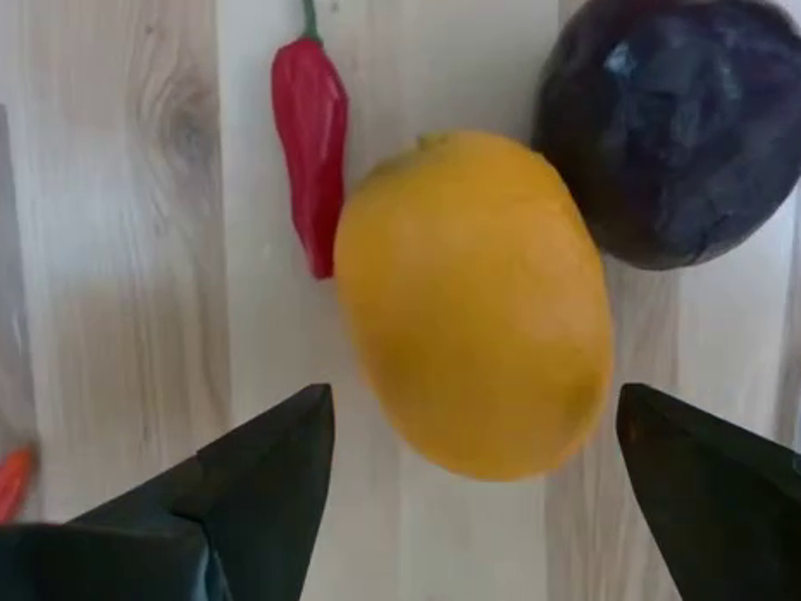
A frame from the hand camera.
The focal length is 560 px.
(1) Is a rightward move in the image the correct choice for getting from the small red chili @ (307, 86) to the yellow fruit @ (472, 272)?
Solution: Yes.
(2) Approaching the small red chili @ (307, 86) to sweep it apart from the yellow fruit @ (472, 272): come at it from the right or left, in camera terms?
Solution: Right.
